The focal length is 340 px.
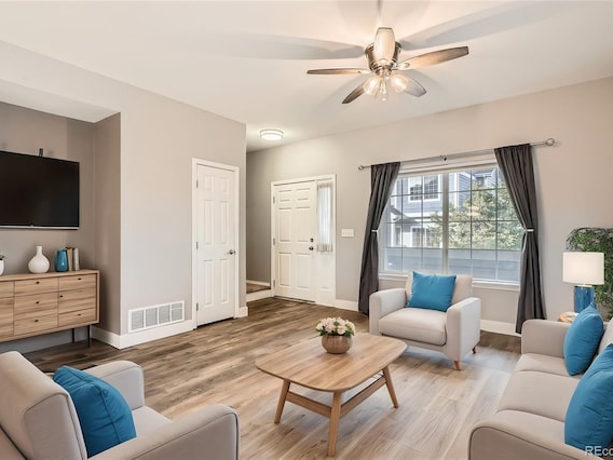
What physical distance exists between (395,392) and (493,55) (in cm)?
311

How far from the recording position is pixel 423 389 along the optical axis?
9.11 feet

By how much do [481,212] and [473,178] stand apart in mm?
461

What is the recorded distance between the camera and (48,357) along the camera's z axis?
355 cm

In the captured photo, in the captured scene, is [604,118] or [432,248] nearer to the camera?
[604,118]

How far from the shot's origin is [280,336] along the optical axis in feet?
13.8

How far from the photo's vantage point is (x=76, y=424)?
0.99 meters

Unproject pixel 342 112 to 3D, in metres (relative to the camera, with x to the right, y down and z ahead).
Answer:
(0.50, -1.61, 4.70)

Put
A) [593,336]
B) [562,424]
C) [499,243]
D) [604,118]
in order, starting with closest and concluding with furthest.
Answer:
[562,424] < [593,336] < [604,118] < [499,243]

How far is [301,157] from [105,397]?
5432 millimetres

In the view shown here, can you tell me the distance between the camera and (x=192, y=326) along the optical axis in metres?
4.47

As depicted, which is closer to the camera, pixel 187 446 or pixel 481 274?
pixel 187 446

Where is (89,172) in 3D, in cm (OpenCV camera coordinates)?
(-266, -71, 422)

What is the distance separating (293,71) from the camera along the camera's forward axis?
11.5 feet

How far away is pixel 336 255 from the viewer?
226 inches

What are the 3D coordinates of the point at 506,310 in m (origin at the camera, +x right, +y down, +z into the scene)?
(2.48, 0.99, 4.21)

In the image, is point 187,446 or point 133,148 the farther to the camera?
point 133,148

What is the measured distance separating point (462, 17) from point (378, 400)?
2.99m

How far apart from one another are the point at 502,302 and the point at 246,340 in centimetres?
318

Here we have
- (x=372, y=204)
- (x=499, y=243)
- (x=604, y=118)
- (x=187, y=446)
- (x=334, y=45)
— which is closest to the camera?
(x=187, y=446)

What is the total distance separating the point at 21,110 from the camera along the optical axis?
377cm

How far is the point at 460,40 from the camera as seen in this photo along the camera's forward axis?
2.90 m

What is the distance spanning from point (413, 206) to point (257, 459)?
13.1 ft
